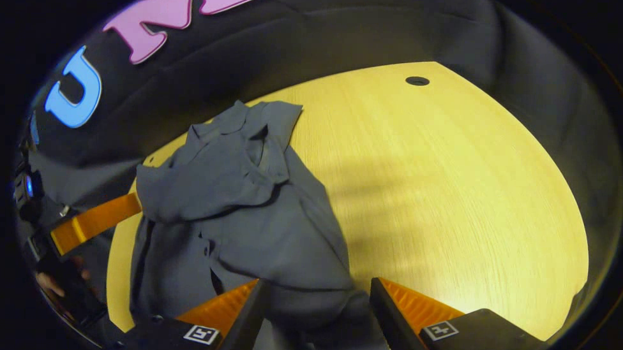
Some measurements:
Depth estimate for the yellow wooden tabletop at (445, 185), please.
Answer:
It's 21.7 cm away.
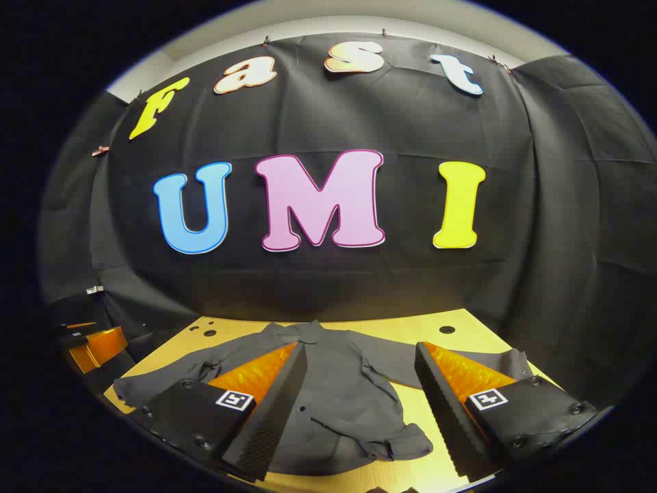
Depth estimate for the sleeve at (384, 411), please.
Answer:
It's 31.3 cm away.
